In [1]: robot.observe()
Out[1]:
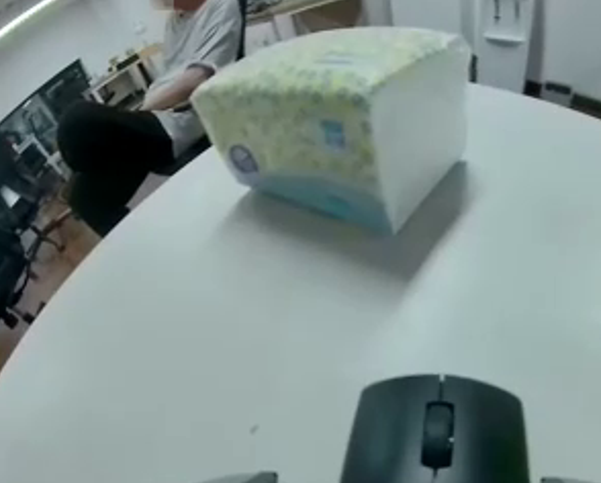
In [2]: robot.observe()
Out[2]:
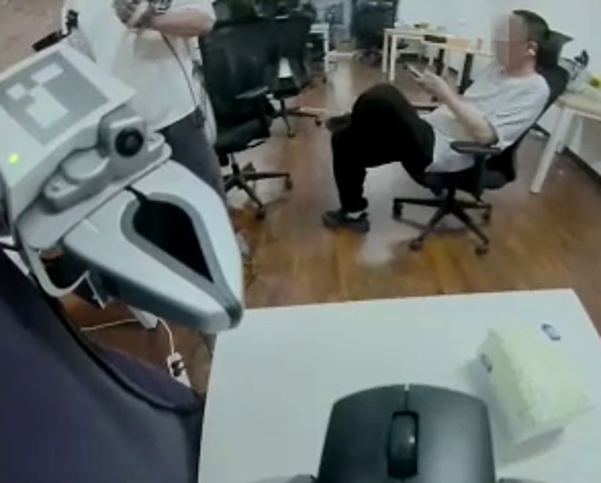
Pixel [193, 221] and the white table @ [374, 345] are 30.1 cm apart.
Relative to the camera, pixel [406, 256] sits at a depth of 168.0 cm.
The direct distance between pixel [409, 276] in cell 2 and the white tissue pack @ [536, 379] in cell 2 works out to 135.1 cm.
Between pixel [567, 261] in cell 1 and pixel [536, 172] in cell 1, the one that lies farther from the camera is pixel [536, 172] in cell 1.
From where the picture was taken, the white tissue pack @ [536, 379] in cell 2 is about 23.9 cm away.
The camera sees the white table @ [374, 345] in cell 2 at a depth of 40.5 cm.
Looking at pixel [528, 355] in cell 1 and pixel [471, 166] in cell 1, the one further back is pixel [471, 166] in cell 1.
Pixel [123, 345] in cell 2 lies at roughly 154.8 cm from the camera.
